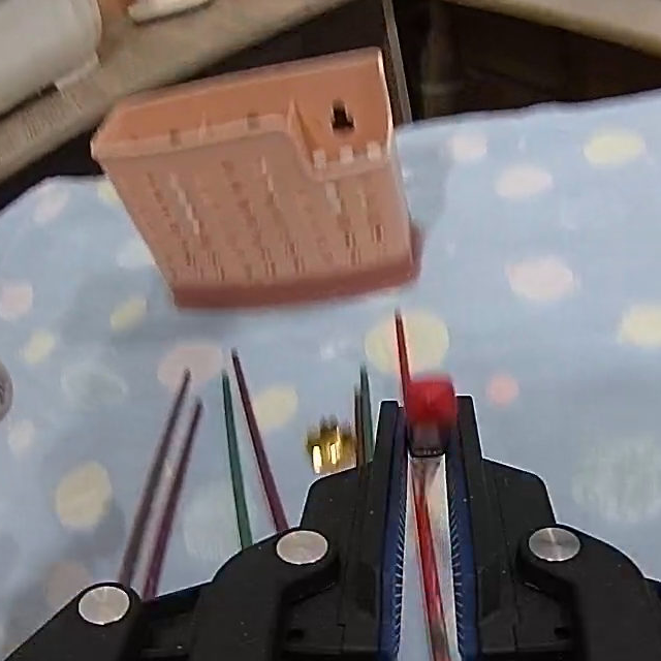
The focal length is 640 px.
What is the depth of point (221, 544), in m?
0.313
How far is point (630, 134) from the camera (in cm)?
51.0
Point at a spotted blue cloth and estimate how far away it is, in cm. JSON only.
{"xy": [656, 304], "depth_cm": 37.7}
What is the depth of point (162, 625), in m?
0.067
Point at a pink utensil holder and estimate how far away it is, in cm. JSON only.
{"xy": [259, 188], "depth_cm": 37.0}
